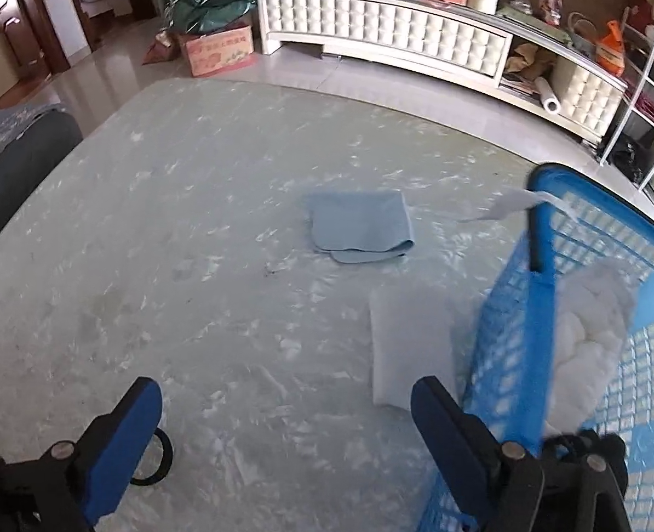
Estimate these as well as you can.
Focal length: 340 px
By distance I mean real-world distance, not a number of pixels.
**I'm wondering how far pixel (383, 394) is from pixel (131, 363).**
approx. 190 millimetres

**Tell me by how much the long white sideboard at pixel (394, 29) is farther from the camera than the folded grey-white cloth at pixel (411, 347).**
approx. 918 millimetres

**Work out how much farther the folded light blue cloth at pixel (361, 226) lies from the camera than pixel (133, 419) does.**
approx. 210 millimetres

**Compute the depth of pixel (398, 405) in camera coordinates.**
approx. 213 millimetres

**How do pixel (406, 75) and pixel (59, 85) compare, which is closer to the camera?**
pixel (406, 75)

**Calculate the distance from the folded grey-white cloth at pixel (411, 347) to the long white sideboard at pixel (394, 29).**
approx. 1431 millimetres

**Range to pixel (131, 363)?**
approx. 218 millimetres

